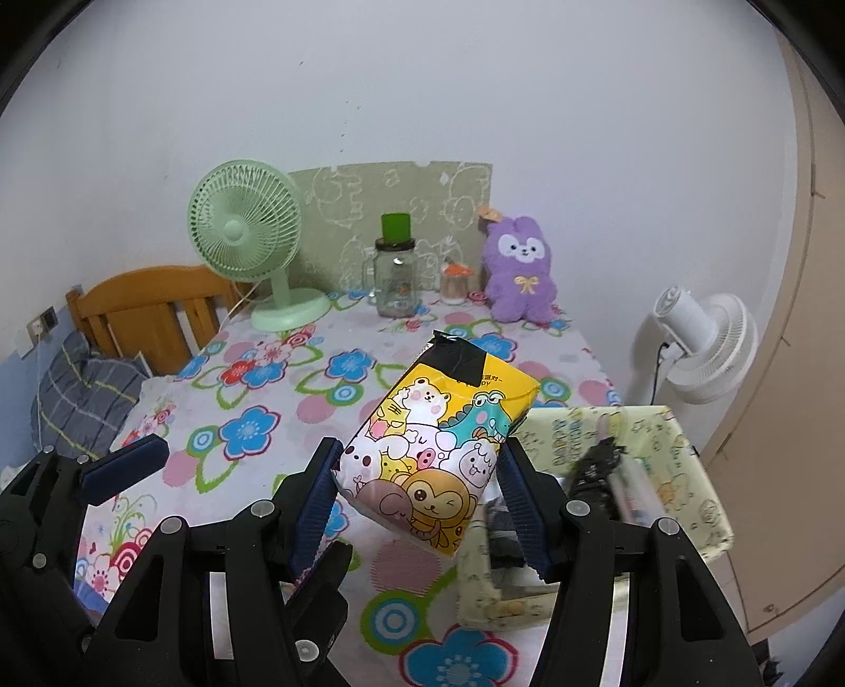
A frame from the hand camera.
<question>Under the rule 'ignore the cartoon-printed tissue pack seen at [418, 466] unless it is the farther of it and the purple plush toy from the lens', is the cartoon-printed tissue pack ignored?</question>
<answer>Yes</answer>
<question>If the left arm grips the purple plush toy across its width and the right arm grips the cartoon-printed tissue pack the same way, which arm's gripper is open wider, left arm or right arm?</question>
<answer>Left arm</answer>
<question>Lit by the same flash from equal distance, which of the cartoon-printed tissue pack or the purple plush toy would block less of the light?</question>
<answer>The cartoon-printed tissue pack</answer>
